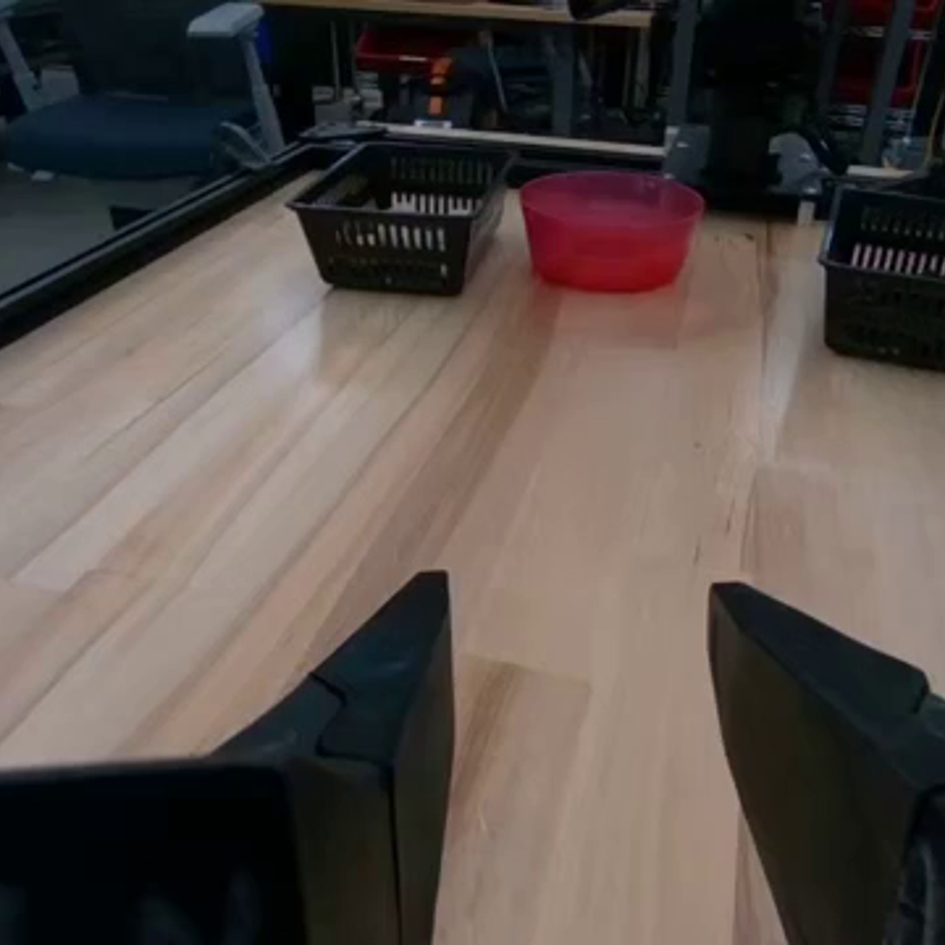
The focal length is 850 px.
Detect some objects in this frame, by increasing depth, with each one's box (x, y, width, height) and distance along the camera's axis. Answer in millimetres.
- black plastic basket: [289, 144, 225, 150], 479 mm
- red plastic bowl: [520, 171, 184, 120], 506 mm
- office chair: [5, 0, 279, 181], 2302 mm

